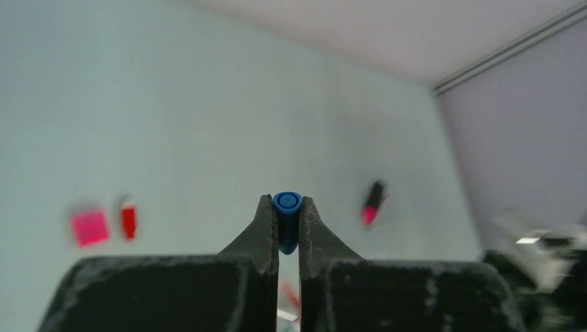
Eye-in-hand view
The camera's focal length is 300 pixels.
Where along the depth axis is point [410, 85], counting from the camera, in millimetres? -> 794 millimetres.
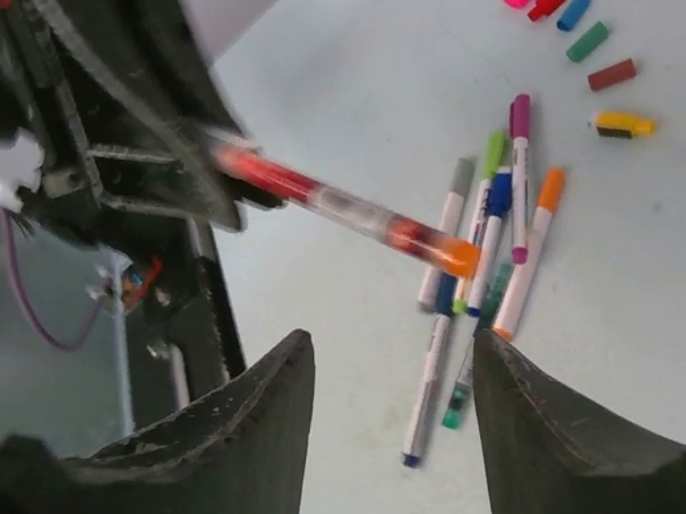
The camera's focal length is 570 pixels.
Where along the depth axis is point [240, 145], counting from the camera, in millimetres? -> 212 millimetres.
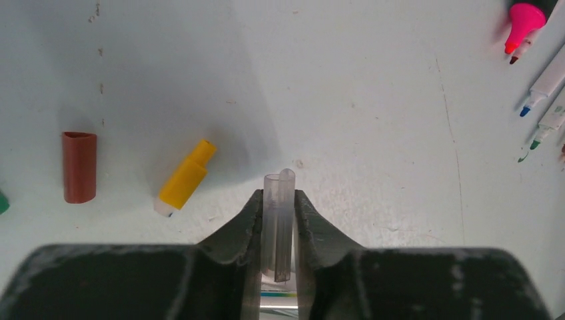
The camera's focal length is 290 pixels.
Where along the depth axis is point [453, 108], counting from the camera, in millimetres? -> 197 millimetres.
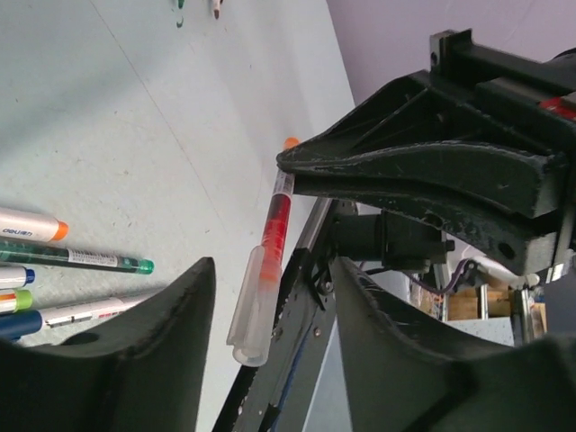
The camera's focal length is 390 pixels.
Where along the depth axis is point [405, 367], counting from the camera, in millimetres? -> 65 millimetres.
